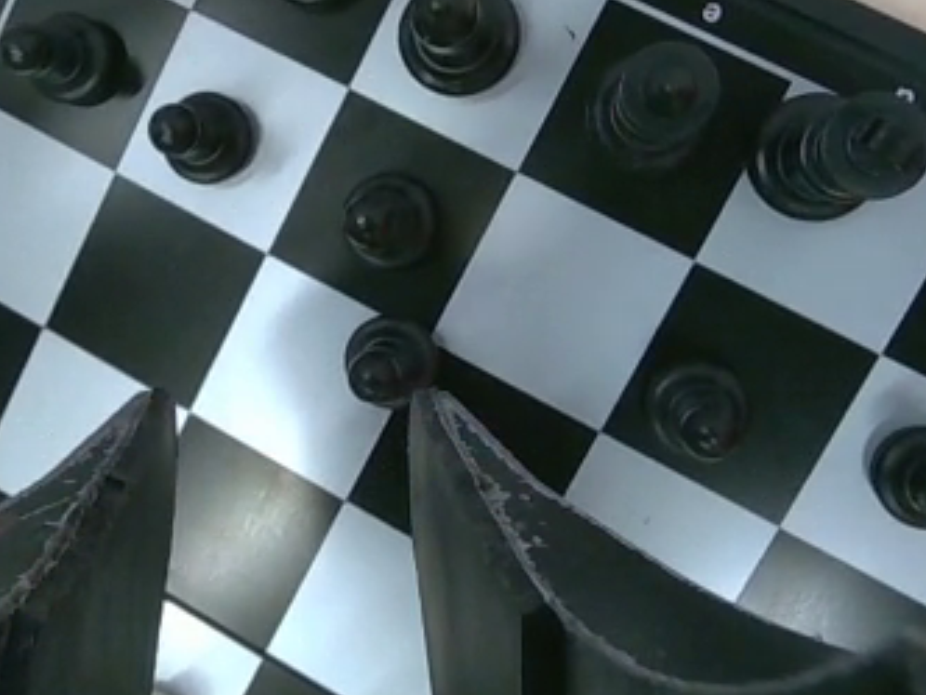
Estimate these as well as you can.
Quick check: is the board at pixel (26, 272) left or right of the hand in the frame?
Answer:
left
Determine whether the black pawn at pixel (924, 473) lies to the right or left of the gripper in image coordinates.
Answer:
right
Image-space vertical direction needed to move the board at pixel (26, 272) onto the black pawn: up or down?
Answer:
down
